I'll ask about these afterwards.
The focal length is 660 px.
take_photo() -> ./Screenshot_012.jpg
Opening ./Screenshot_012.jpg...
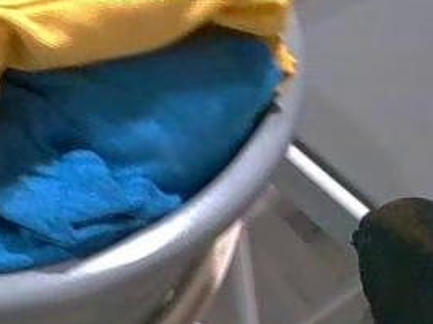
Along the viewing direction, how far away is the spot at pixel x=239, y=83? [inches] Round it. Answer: About 10 inches.
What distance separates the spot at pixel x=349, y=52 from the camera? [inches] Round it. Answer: About 26 inches.
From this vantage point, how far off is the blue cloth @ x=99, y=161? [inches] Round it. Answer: About 9 inches.
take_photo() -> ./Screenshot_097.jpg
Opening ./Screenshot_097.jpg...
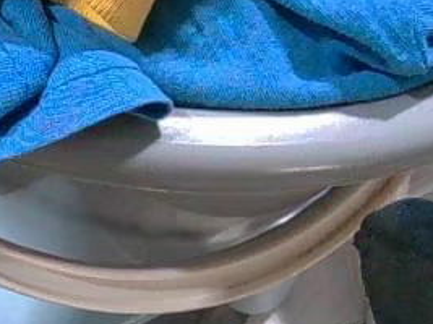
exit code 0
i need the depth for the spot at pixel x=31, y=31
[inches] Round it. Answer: About 5 inches.
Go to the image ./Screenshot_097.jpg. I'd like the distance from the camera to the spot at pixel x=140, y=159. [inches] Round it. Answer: About 5 inches.
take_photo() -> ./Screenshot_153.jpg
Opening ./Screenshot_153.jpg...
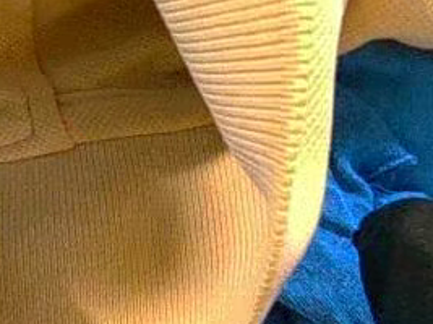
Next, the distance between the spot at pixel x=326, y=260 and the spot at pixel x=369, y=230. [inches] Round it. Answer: About 1 inch.
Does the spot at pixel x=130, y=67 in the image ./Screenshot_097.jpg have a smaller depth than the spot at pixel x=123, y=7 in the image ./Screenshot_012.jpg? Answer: Yes.
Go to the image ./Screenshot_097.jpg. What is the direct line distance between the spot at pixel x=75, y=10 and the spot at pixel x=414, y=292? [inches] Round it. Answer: About 3 inches.
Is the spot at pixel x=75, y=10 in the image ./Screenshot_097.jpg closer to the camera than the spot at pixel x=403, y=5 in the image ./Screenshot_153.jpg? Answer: No.
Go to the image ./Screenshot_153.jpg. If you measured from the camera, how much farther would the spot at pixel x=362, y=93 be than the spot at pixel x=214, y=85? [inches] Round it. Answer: About 2 inches.
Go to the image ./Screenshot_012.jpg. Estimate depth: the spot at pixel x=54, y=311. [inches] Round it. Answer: About 9 inches.
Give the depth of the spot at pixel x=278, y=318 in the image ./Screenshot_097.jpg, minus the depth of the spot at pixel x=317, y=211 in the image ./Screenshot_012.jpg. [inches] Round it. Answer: 7 inches.
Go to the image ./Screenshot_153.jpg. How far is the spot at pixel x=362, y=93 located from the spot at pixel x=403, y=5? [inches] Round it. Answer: About 1 inch.
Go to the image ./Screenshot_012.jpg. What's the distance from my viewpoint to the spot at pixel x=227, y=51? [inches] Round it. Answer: About 10 inches.
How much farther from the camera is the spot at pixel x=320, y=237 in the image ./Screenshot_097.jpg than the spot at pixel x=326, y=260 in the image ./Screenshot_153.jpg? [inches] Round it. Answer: 5 inches.
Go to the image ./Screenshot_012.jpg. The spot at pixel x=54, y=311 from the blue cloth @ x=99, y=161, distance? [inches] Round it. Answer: About 2 inches.
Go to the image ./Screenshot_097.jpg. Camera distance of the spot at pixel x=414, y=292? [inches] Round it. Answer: About 4 inches.
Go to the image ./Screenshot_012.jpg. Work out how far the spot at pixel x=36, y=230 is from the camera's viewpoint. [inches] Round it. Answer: About 8 inches.
